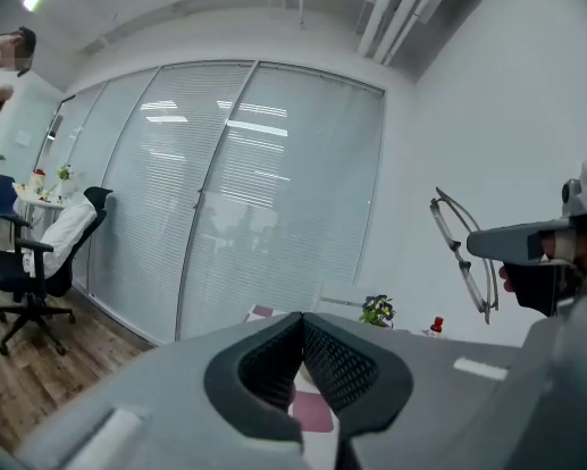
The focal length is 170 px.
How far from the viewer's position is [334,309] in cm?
92.7

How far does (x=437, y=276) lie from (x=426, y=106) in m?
1.23

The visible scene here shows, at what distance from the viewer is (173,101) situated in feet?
3.38

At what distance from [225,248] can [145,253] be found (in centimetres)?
62.7

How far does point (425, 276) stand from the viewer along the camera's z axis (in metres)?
0.73

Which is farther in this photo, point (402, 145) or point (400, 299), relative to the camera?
point (402, 145)

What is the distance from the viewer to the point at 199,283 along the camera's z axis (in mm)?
1004

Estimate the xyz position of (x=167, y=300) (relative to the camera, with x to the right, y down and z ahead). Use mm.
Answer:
(-861, 445, 990)

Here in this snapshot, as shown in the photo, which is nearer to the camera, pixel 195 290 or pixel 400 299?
pixel 400 299

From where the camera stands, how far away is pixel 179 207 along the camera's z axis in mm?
1007

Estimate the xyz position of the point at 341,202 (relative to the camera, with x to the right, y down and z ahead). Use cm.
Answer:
(29.2, -19.9, 101.5)

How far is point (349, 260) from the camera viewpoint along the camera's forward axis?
1.00m

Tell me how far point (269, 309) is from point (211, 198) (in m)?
0.79

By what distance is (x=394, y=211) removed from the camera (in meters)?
0.99

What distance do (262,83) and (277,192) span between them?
0.91 meters

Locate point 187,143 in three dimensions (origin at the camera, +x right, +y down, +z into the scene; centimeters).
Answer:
(-74.7, -63.7, 101.9)

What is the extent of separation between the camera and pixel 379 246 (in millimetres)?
985

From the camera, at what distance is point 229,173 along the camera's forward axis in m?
1.02

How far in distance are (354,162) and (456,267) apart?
830 mm

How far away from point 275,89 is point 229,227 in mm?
1070

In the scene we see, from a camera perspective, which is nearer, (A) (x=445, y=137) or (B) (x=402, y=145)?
(A) (x=445, y=137)
